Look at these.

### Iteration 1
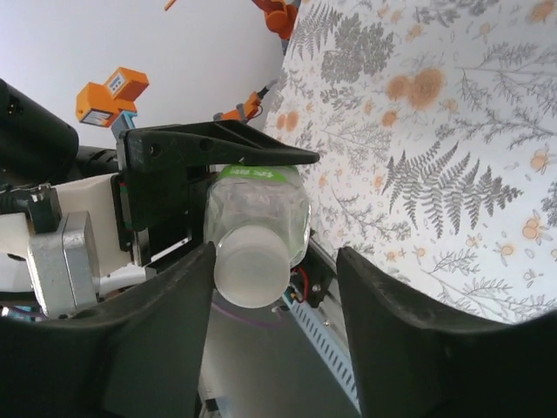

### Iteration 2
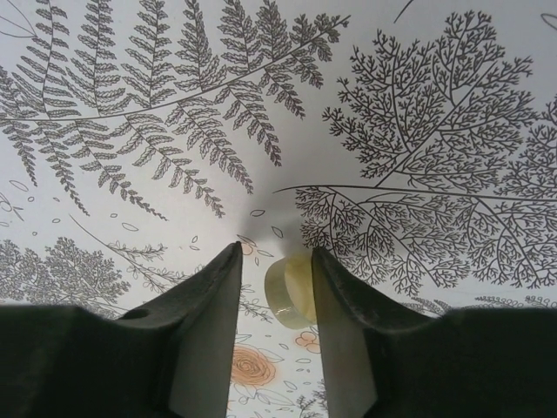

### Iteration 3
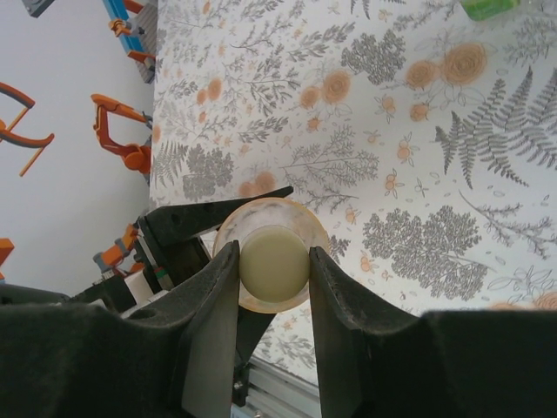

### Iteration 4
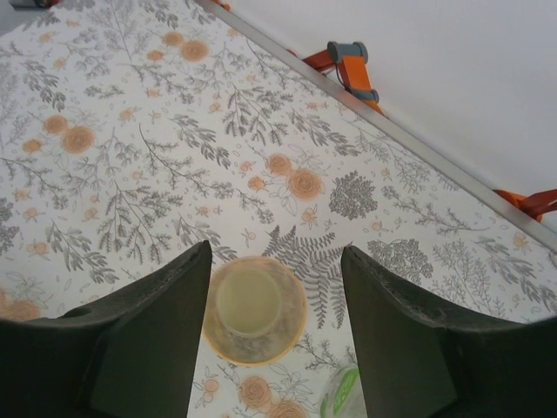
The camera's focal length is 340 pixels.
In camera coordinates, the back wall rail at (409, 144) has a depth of 44.9 cm.
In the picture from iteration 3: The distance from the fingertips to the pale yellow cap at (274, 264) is 1.6 cm.
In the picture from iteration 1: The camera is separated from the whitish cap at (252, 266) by 13.8 cm.
